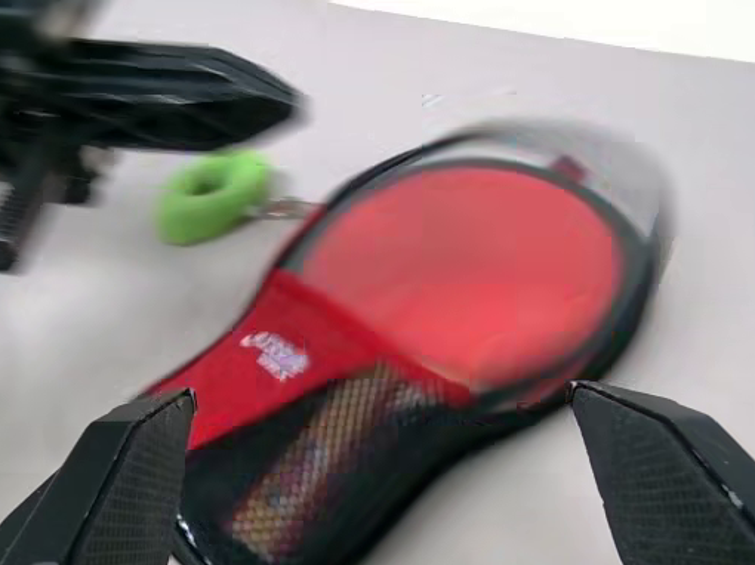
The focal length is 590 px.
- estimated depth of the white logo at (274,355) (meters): 0.235
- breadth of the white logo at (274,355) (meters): 0.015
